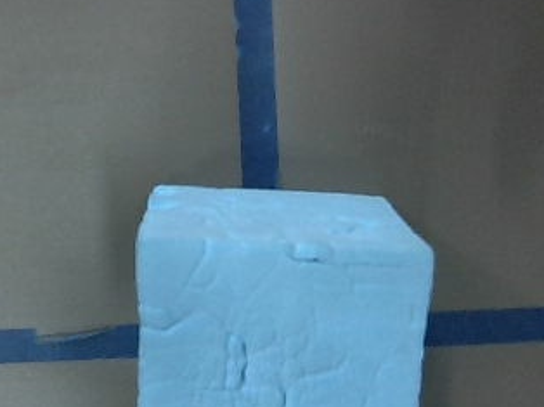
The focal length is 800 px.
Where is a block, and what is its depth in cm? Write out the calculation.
Location: (283, 298)
Endpoints: (141, 347), (419, 365)
Apparent size = √((419 - 141)² + (365 - 347)²) = 279 px
True size ≈ 5.5 cm
Depth = focal length · true size / apparent size = 800 · 5.5 / 279 = 15.8 cm
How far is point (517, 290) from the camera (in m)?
0.216
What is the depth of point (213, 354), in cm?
16.0
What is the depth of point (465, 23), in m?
0.205
